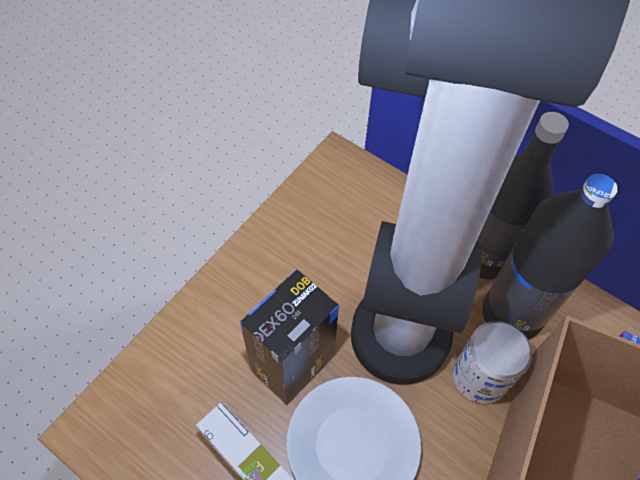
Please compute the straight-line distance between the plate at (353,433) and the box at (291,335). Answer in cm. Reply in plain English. A straight line from the plate at (353,433) to the box at (291,335) would be 19.7 cm long.
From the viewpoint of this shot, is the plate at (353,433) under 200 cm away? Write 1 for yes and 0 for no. 1
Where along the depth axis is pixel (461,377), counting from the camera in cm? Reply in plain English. Relative to the camera, pixel (461,377) sits at a depth of 80.5 cm.
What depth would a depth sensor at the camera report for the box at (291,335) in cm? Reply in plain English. The box at (291,335) has a depth from the camera of 68.8 cm.
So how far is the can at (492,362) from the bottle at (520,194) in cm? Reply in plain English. A string stretched from the can at (492,362) to the bottle at (520,194) would measure 20.1 cm.
